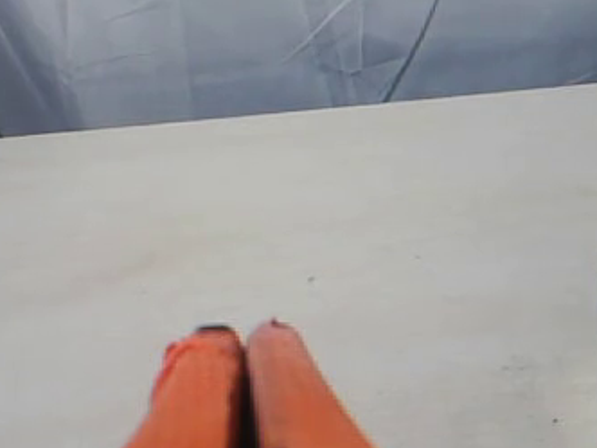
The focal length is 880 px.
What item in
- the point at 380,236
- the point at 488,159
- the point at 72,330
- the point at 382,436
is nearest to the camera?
the point at 382,436

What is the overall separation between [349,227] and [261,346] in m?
0.435

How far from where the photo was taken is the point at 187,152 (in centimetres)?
63.7

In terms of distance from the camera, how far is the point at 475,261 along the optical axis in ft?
1.682

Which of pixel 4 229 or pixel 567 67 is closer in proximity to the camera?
pixel 4 229

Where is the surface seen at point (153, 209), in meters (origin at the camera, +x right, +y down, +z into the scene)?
(-0.094, -0.009, 0.569)

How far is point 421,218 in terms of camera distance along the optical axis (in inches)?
21.77

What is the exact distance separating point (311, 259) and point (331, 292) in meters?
0.032

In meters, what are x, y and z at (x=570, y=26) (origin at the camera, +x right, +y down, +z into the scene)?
(0.231, -0.169, 0.768)

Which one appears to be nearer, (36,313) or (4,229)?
(36,313)

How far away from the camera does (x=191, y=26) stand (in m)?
0.731

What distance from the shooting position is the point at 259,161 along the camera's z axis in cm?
62.3

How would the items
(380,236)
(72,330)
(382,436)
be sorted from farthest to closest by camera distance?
(380,236)
(72,330)
(382,436)

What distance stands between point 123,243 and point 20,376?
121 millimetres

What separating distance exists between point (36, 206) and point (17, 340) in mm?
143

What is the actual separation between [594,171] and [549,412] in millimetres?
240

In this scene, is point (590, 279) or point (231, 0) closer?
point (590, 279)

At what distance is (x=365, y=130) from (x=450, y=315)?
226mm

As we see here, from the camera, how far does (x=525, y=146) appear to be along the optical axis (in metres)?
0.635

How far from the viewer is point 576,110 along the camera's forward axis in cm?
68.4

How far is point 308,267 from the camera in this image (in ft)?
1.671

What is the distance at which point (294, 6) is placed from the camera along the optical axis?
2.417ft

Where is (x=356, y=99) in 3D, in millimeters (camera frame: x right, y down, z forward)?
(52, -110, 787)
